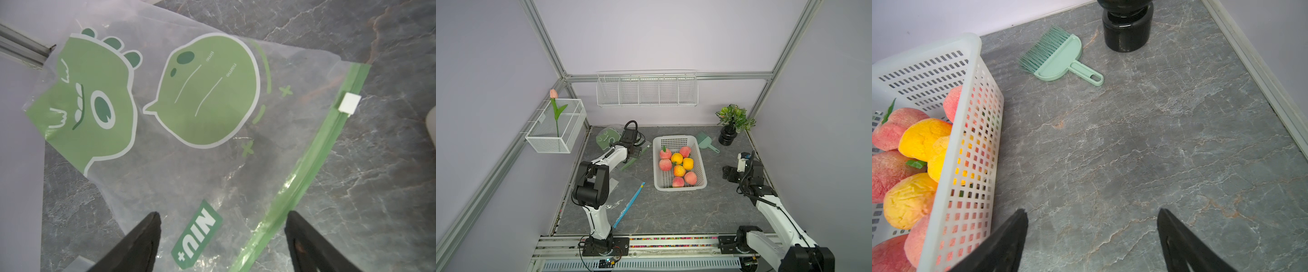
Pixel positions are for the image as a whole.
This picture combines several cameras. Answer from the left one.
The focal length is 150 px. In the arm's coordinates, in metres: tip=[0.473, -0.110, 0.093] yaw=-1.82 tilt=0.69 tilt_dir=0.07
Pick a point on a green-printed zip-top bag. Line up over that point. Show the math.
Green-printed zip-top bag: at (165, 169)
Where the gripper would land: (237, 195)
Error right in the image ≈ -0.092 m
Error up in the image ≈ 0.025 m
Image right, in the arm's axes = (cos(yaw), sin(yaw)) = (cos(-1.82), sin(-1.82)) = (-0.247, -0.969)
Image up, in the arm's axes = (-sin(yaw), cos(yaw)) = (0.969, -0.247)
Move = error right · image right + error up · image up = -0.092 · (-0.247, -0.969) + 0.025 · (0.969, -0.247) = (0.047, 0.083) m
Goal = tip + move = (0.473, -0.110) + (0.047, 0.083) = (0.520, -0.027) m
Length of the move = √(0.047² + 0.083²) = 0.095 m
Lined up before the move (within 0.02 m)? 0.095 ≥ 0.02, so no
